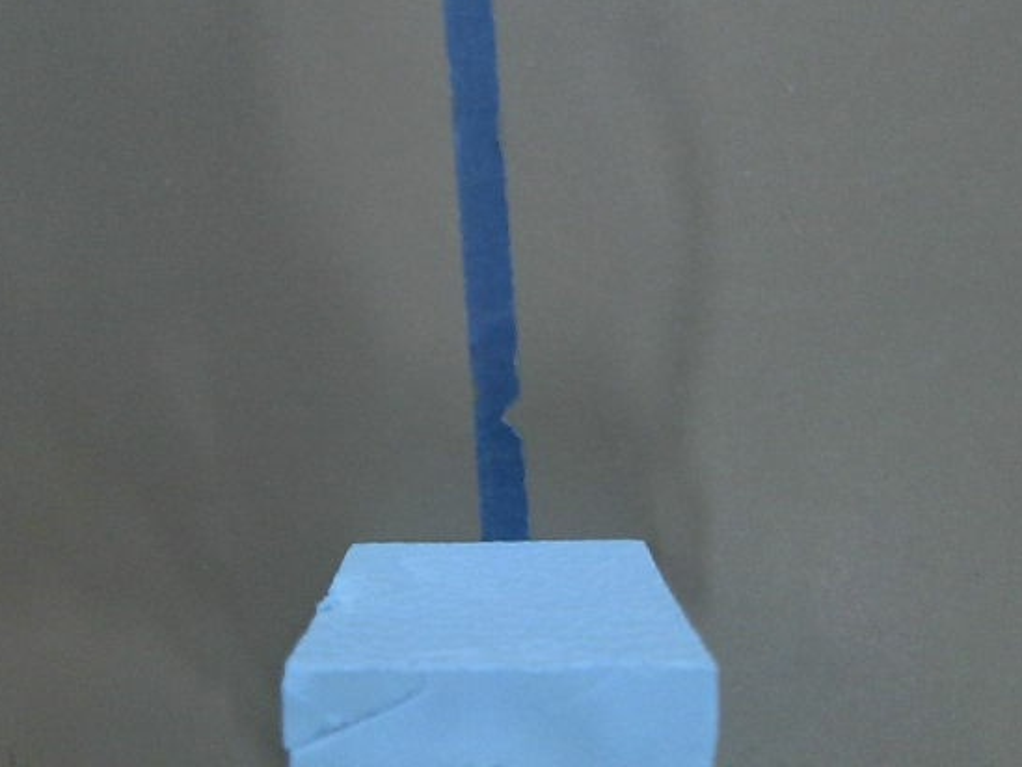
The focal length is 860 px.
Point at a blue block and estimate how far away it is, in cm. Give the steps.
Location: (544, 654)
Edges: (293, 654), (708, 654)
Apparent span = 708 - 293 = 415 px
Real span ≈ 5.7 cm
Distance = focal length × real span / apparent span = 860 × 5.7 / 415 = 11.8 cm
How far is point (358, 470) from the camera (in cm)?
17.8
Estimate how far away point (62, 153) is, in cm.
17.5
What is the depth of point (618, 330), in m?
0.175
